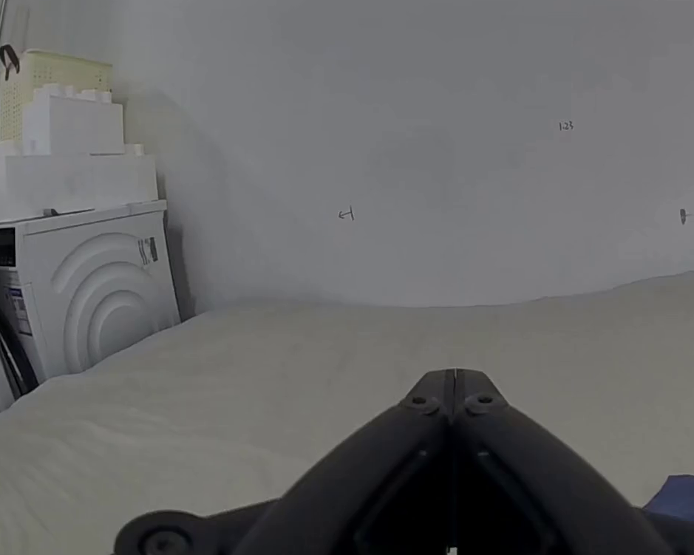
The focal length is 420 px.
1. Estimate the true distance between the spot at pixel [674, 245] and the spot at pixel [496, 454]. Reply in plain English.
Close to 122.7 cm.
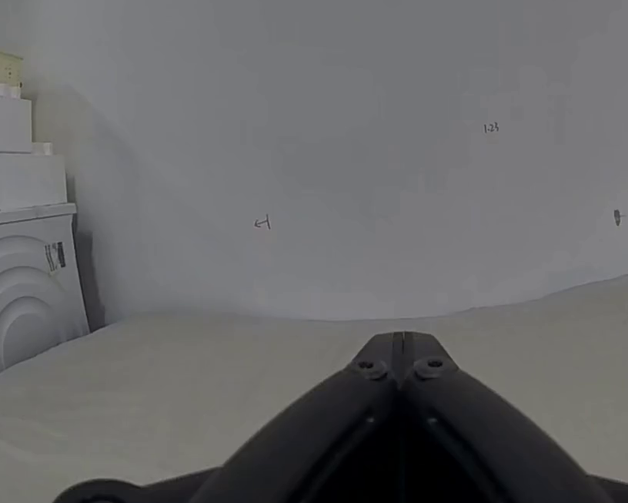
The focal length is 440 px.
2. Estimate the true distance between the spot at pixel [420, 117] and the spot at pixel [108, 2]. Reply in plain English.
Close to 111.4 cm.
